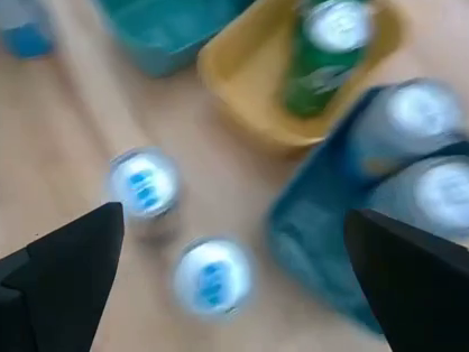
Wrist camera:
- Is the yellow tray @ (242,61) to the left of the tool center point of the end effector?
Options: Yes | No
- No
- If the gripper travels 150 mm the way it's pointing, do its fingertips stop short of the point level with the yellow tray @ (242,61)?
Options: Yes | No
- Yes
